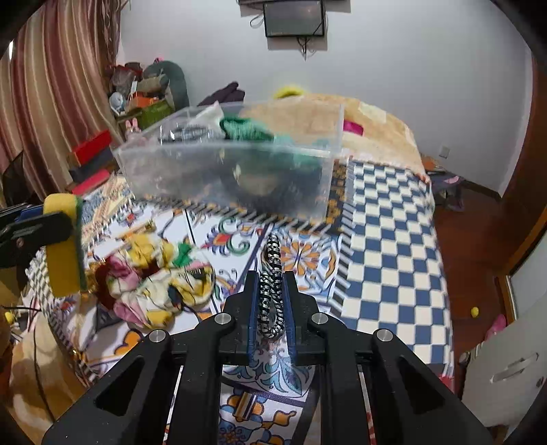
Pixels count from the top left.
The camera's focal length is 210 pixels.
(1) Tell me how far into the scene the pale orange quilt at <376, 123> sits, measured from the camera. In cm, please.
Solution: 62
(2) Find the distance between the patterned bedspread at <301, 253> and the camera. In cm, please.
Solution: 17
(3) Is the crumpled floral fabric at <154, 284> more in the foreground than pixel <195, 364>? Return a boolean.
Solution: false
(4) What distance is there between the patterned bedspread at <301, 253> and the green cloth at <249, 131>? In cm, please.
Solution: 11
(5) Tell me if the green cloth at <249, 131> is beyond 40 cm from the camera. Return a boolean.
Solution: false
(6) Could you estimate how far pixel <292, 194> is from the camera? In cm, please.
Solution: 17
